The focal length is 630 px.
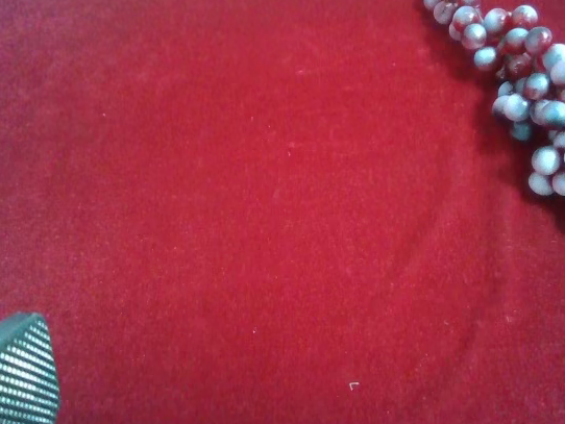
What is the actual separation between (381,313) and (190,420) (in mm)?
125

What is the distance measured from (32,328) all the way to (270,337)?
272 mm

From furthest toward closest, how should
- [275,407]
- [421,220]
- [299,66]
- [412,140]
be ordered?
[299,66], [412,140], [421,220], [275,407]

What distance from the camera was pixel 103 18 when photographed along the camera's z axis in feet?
1.752

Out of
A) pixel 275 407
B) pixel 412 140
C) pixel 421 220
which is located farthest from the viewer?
pixel 412 140

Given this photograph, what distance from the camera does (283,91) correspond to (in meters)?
0.483

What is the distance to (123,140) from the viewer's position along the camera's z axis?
462mm

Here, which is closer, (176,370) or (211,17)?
(176,370)

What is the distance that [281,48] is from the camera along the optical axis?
1.665ft

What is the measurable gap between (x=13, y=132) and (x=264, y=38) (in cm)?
20.4

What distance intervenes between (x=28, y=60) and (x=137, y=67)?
8.7 cm

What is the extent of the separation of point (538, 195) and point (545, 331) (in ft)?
0.320

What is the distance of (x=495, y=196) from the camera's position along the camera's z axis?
42.3 centimetres

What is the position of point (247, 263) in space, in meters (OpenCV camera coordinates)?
(-0.022, 0.032, 0.404)

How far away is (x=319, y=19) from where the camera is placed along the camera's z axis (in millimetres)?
525

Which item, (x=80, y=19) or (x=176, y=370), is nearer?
(x=176, y=370)

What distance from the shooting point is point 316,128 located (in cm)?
46.1

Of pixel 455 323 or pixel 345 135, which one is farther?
pixel 345 135

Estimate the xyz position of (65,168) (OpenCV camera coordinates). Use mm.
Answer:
(-152, -31, 451)

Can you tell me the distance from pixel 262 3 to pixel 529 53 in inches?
8.79

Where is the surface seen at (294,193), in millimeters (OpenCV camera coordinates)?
(8, -13, 431)

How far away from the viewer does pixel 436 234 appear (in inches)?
16.11

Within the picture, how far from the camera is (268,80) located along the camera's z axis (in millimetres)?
489
